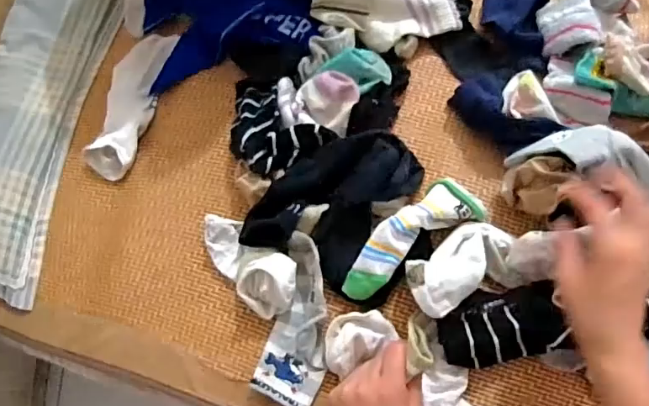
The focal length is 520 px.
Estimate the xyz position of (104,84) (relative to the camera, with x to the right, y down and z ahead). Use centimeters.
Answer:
(-30.1, -16.8, 65.1)

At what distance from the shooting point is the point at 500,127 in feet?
1.638

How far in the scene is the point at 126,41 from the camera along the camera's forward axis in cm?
67.2

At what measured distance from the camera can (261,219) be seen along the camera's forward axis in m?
0.508

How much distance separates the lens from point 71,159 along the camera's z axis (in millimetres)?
614

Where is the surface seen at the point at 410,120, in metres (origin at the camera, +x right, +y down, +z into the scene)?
(0.090, -0.090, 0.549)

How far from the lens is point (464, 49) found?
22.31 inches

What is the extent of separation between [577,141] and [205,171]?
38.5 centimetres

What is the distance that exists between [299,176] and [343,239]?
3.00 inches

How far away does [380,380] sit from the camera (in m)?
0.429

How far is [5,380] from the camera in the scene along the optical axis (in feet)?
2.751

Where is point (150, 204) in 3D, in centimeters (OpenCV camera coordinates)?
(-19.7, -0.4, 56.4)

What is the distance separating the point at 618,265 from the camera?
0.337 meters

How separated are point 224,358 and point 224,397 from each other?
39 millimetres

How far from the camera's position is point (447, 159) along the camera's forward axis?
1.739ft
